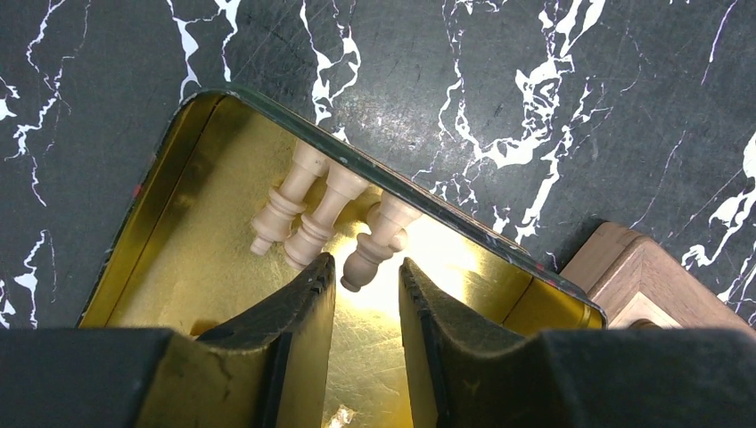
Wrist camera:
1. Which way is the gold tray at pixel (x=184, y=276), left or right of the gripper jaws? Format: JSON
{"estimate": "left"}
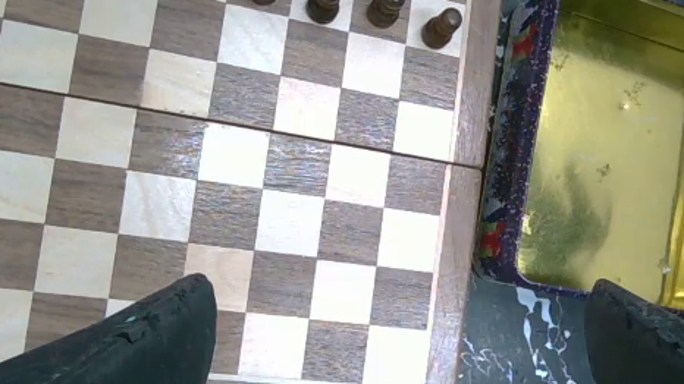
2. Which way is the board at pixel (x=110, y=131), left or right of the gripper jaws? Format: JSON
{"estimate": "left"}
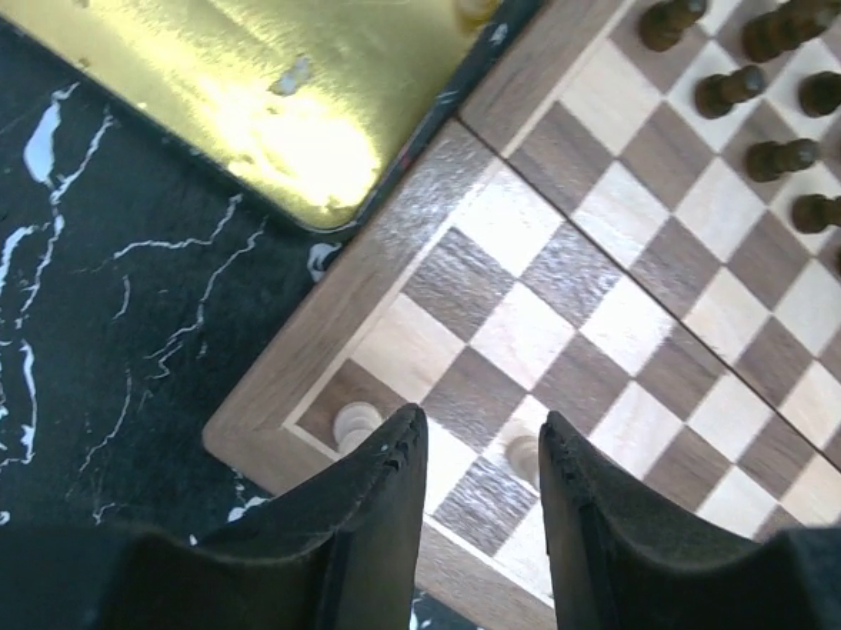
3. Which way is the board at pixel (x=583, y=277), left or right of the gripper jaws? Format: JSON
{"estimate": "right"}
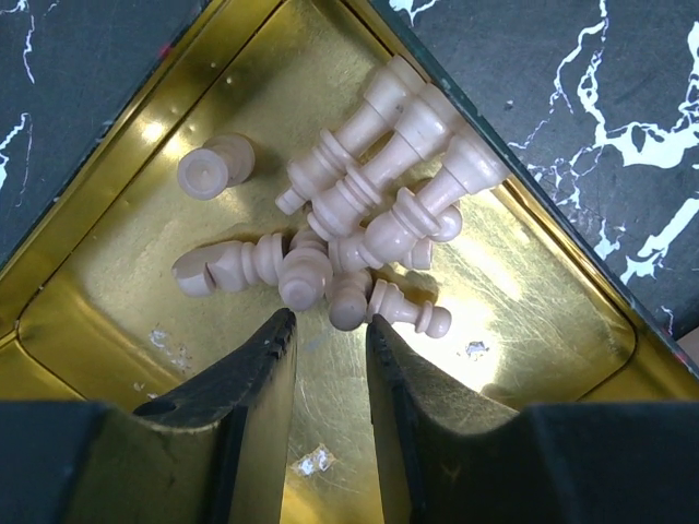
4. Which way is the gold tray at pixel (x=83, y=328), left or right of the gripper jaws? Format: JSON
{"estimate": "left"}
